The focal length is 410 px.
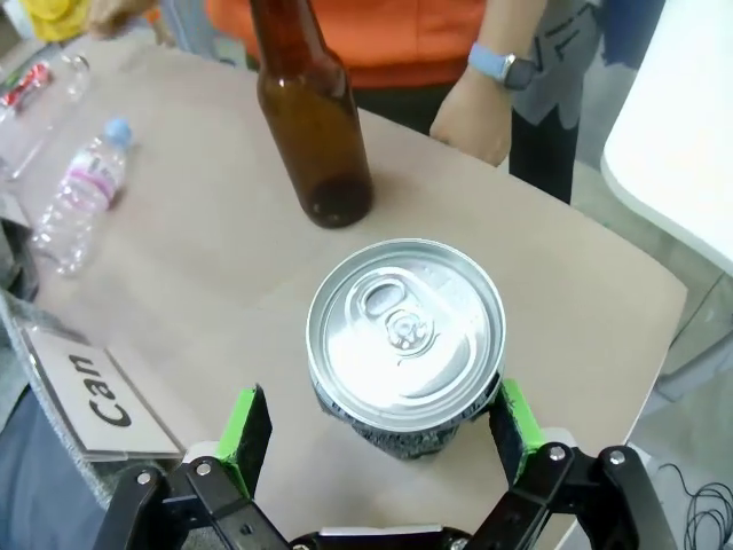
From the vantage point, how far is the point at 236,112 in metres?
0.384

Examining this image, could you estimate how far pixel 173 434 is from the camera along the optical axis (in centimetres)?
23.5

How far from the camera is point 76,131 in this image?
447mm

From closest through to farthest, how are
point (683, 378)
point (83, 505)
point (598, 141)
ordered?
point (83, 505)
point (683, 378)
point (598, 141)

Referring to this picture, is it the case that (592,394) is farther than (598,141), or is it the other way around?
(598,141)

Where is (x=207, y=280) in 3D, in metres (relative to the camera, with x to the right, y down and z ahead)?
(-0.117, -0.002, 0.288)

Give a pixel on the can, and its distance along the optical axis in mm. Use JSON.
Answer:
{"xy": [407, 345], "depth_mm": 122}

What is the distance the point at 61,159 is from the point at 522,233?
542 millimetres

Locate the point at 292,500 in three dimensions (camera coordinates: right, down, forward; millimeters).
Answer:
(-42, 121, 207)

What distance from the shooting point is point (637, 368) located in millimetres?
212

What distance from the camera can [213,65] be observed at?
447mm

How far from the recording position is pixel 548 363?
0.224 m

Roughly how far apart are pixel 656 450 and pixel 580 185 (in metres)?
1.013

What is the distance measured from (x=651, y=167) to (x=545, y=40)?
585mm

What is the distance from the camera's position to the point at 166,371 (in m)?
0.257

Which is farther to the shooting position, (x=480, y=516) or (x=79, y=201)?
(x=79, y=201)

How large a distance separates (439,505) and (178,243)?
268mm

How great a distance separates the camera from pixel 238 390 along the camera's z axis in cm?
24.4
